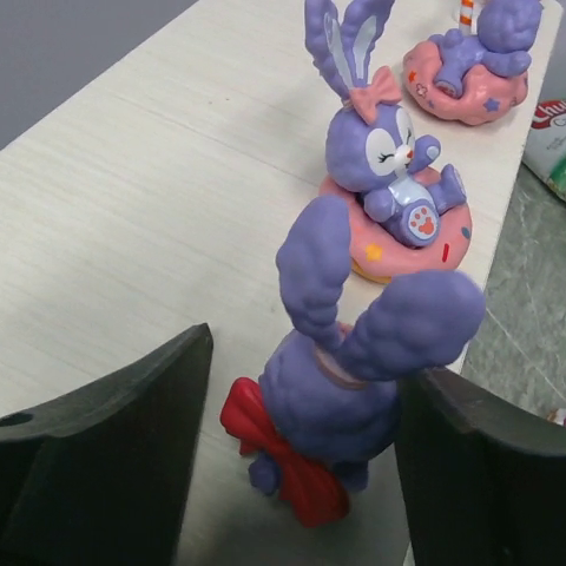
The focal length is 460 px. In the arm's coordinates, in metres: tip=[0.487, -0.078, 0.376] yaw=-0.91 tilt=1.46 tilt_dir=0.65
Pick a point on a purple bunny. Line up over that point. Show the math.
Purple bunny: at (508, 22)
Where the gripper would land: (293, 354)
Gap right in the image: about 0.088 m
Gap up in the image: about 0.149 m
Image right, in the arm's axes = (cos(yaw), sin(yaw)) = (cos(-0.91), sin(-0.91)) = (0.614, -0.790)
Image up, in the arm's axes = (-sin(yaw), cos(yaw)) = (0.790, 0.614)
Move = gap right * image right + gap up * image up = 0.088 * (0.614, -0.790) + 0.149 * (0.790, 0.614) = (0.172, 0.022) m
Goal = tip + move = (0.487, -0.078) + (0.172, 0.022) = (0.659, -0.056) m
Length of the move = sqrt(0.172^2 + 0.022^2) = 0.173 m
Already lined up (within 0.02 m)? 0.173 >= 0.02, so no
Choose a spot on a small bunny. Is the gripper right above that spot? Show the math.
Small bunny: at (375, 152)
Where the gripper would land: (293, 354)
Gap right in the image: about 0.022 m
Gap up in the image: about 0.054 m
Image right, in the arm's axes = (cos(yaw), sin(yaw)) = (cos(-0.91), sin(-0.91)) = (0.614, -0.790)
Image up, in the arm's axes = (-sin(yaw), cos(yaw)) = (0.790, 0.614)
Move = gap right * image right + gap up * image up = 0.022 * (0.614, -0.790) + 0.054 * (0.790, 0.614) = (0.056, 0.016) m
Goal = tip + move = (0.487, -0.078) + (0.056, 0.016) = (0.543, -0.062) m
Length of the move = sqrt(0.056^2 + 0.016^2) = 0.058 m
Lined up (within 0.02 m)? 0.058 >= 0.02, so no
